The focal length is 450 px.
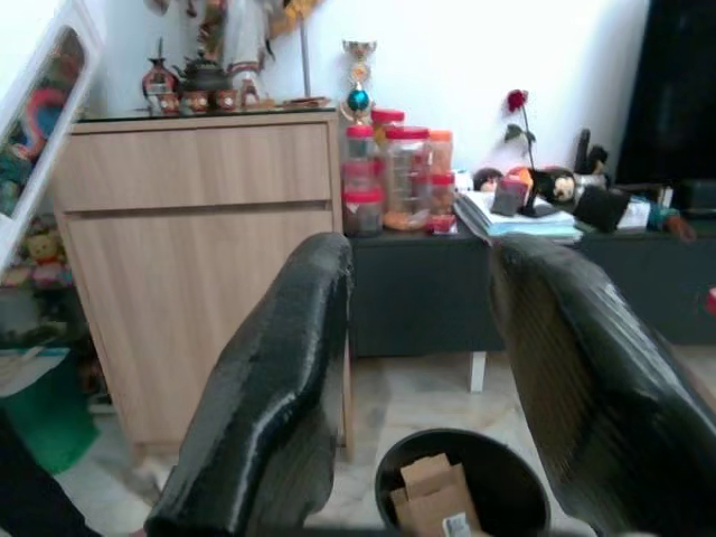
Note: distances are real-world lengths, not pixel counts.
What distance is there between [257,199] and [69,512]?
2.345ft

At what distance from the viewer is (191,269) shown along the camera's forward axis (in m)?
0.971

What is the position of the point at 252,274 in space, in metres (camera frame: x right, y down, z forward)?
(-0.229, 0.032, 0.977)

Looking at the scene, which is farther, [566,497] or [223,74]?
[223,74]

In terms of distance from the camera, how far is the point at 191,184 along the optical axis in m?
0.906

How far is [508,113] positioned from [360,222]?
2.129 feet

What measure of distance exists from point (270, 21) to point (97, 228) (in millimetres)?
718

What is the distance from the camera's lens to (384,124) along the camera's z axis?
1.259 m

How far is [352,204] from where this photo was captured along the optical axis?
113.0cm

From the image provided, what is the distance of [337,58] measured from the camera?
1.357 m

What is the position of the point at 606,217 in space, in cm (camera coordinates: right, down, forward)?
(63.0, -10.6, 114.8)

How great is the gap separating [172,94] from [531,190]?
0.871m

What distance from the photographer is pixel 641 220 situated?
1.161m

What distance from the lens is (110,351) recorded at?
1.040 metres

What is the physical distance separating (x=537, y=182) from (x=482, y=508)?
0.803 metres

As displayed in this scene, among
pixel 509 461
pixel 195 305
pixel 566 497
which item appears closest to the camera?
pixel 566 497

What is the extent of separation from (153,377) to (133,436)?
0.638 ft

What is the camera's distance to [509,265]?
0.278 feet

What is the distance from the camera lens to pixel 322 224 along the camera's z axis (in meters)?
0.939

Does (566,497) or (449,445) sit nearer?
(566,497)

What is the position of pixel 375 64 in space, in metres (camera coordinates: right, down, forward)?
(0.051, -0.587, 1.362)

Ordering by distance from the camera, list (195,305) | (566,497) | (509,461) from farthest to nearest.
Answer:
1. (195,305)
2. (509,461)
3. (566,497)

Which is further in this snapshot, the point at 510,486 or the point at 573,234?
the point at 573,234
